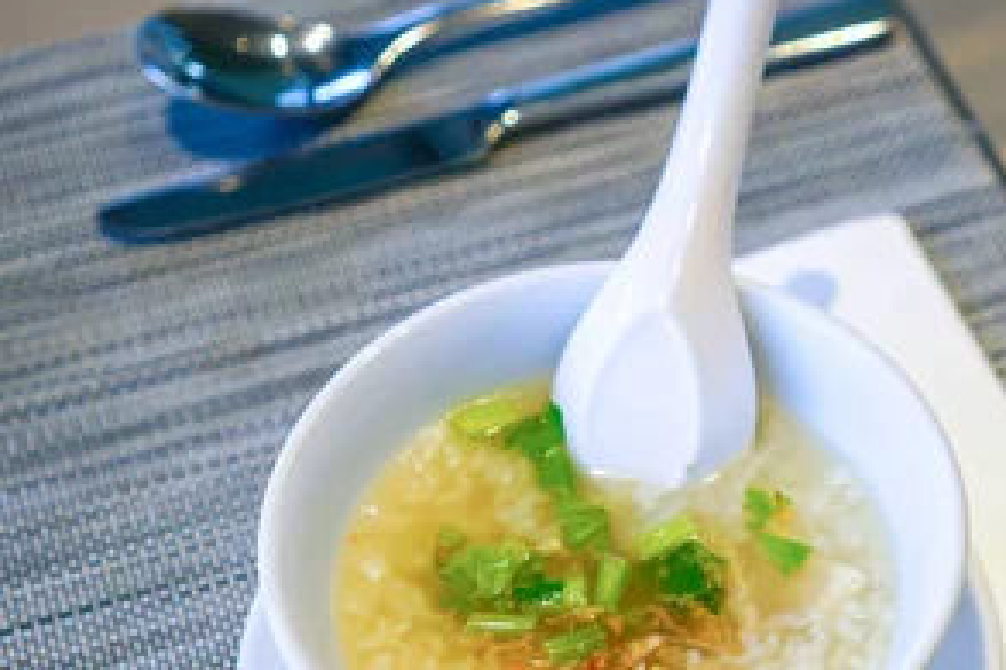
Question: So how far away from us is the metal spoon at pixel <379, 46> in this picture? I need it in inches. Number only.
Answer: 26.9

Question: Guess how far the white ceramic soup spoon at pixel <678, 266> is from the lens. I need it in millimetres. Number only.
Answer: 532

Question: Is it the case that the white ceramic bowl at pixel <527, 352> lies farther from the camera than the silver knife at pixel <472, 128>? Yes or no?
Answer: No

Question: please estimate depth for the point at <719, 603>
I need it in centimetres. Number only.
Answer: 53.2

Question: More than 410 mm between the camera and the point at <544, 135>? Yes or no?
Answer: Yes

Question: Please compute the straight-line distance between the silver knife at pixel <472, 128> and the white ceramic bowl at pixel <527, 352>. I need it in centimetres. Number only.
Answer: 13.3

